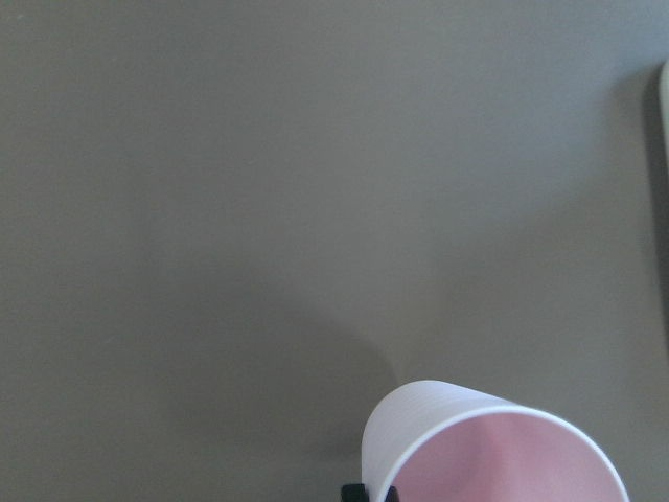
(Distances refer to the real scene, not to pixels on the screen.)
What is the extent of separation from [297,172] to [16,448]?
7.10 inches

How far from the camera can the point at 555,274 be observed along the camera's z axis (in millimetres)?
268

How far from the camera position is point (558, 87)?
278 millimetres

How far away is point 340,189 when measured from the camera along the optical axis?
0.823ft

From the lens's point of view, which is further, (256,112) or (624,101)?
(624,101)

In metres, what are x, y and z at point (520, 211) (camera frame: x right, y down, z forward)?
(0.102, -0.023, 0.267)

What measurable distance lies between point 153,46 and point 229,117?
51 mm

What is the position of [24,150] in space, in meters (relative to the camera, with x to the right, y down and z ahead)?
(-0.145, -0.048, 0.226)

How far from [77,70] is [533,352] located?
27.2cm

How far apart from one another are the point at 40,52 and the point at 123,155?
63mm

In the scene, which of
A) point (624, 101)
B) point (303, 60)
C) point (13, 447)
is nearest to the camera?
point (13, 447)

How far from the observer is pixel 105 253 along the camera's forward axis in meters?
0.23

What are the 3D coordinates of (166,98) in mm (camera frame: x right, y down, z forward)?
(-83, -76, 239)

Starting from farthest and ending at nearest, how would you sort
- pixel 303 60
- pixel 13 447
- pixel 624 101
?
pixel 624 101, pixel 303 60, pixel 13 447

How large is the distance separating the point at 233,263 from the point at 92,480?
0.12 m

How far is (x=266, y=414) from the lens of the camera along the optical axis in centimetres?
23.5

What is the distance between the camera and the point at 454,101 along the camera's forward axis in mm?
266

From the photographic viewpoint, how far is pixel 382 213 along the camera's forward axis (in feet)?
0.83

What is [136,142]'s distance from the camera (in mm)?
235

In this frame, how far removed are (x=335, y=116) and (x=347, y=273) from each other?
3.23 inches

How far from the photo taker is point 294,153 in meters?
0.25

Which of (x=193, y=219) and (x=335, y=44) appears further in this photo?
(x=335, y=44)
